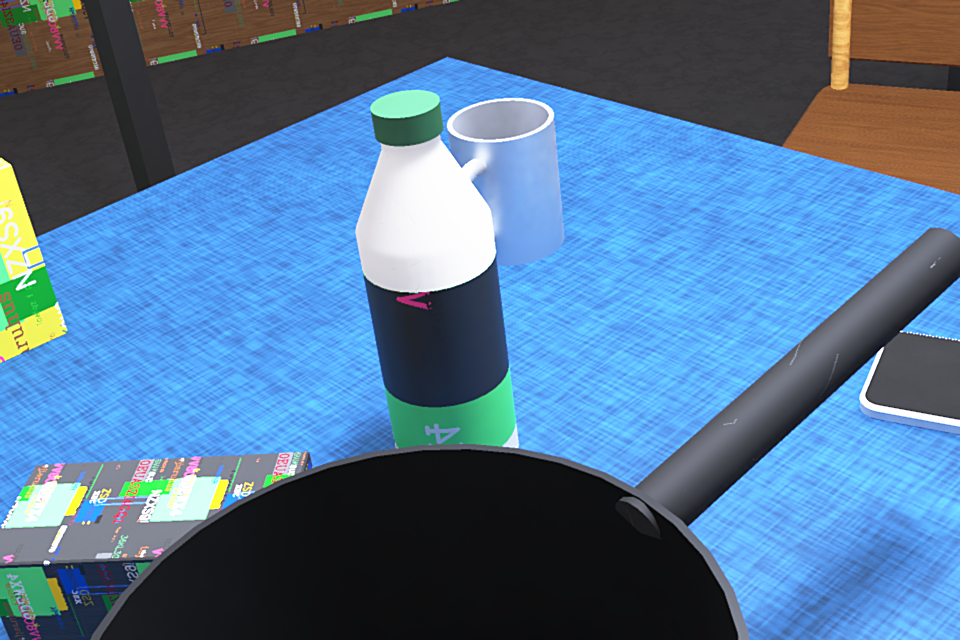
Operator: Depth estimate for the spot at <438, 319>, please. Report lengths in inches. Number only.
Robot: 22
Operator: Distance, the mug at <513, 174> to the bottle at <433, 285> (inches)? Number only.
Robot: 9
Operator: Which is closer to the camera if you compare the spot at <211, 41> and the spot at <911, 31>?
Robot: spot at <911, 31>
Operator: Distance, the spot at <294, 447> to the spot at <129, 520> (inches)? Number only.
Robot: 6
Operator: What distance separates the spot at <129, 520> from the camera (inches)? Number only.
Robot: 20
